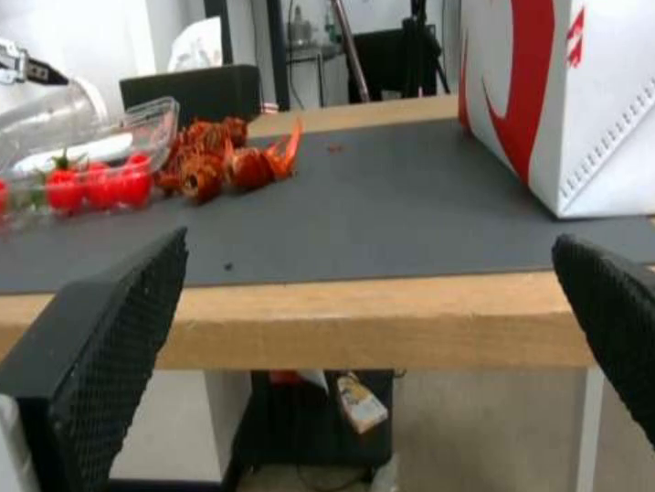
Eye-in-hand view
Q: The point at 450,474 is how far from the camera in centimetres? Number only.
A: 117.9
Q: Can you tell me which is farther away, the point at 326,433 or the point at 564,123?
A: point at 326,433
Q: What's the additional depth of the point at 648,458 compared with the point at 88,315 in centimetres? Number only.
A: 104.3
